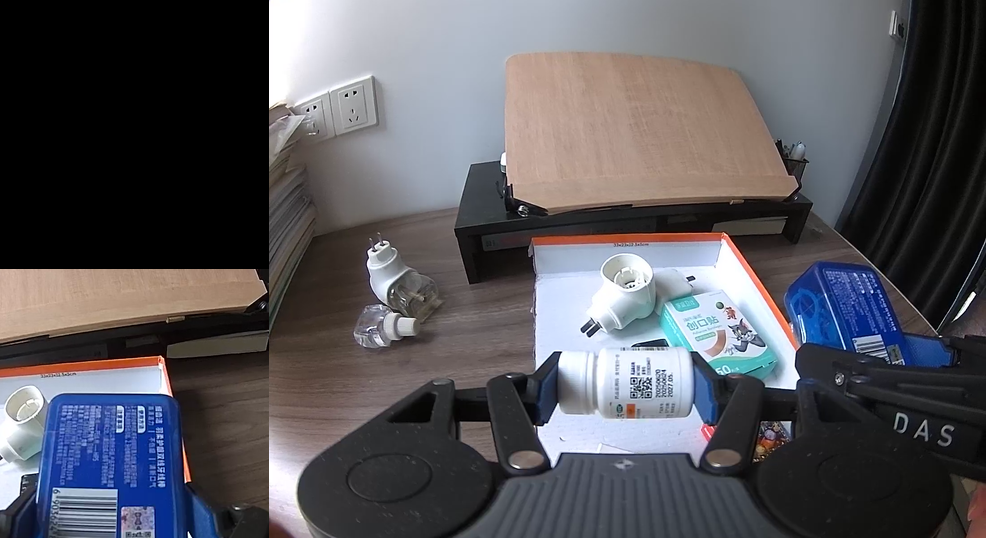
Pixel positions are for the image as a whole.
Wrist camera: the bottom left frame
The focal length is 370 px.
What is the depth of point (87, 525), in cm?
11.8
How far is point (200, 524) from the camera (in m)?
0.11
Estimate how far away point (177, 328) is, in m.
0.41
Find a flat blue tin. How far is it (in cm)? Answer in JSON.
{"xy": [108, 488], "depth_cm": 12.6}
